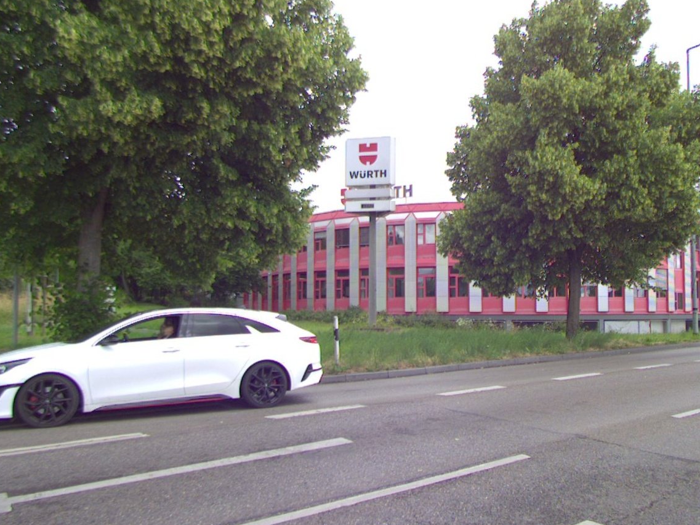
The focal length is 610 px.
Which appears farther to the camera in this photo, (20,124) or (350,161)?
(350,161)

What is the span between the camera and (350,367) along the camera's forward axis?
12.5 metres

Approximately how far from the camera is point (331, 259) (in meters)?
43.7

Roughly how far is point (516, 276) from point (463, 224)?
7.57 feet

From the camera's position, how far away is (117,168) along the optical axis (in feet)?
34.5

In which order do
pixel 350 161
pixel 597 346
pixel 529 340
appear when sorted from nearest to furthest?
pixel 529 340, pixel 597 346, pixel 350 161

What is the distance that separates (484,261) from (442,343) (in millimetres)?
7243

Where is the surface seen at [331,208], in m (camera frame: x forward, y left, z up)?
(44.48, 1.24, 3.69)

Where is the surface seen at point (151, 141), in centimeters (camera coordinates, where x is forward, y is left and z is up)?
(971, 301, 178)

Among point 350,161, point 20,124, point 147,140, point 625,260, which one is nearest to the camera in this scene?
point 147,140

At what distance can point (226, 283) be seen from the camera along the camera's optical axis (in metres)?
44.0

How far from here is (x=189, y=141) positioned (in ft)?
32.6

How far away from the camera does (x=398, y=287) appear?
42359 mm

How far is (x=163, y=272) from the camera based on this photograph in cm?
1488

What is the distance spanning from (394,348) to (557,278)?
11395 millimetres

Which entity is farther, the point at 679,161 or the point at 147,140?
the point at 679,161

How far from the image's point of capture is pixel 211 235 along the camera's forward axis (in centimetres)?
1320

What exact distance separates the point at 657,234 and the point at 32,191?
1888 centimetres

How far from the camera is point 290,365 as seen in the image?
28.6ft

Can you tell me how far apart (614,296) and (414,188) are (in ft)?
49.5

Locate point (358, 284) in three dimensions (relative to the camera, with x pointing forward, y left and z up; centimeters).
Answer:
(4207, -62, -148)

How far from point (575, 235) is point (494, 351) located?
5.08 metres
